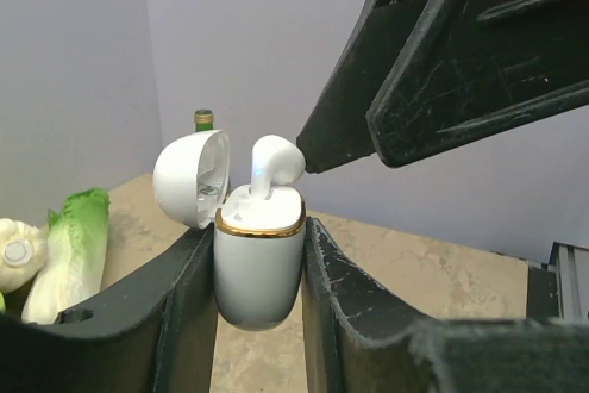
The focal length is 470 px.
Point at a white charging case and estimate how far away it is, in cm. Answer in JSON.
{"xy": [259, 232], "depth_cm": 10.5}
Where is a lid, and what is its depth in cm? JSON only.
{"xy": [190, 175], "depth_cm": 11.0}
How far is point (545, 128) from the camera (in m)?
0.625
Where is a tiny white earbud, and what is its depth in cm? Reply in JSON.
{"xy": [277, 158], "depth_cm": 14.3}
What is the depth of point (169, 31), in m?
0.863
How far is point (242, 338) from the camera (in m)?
0.510
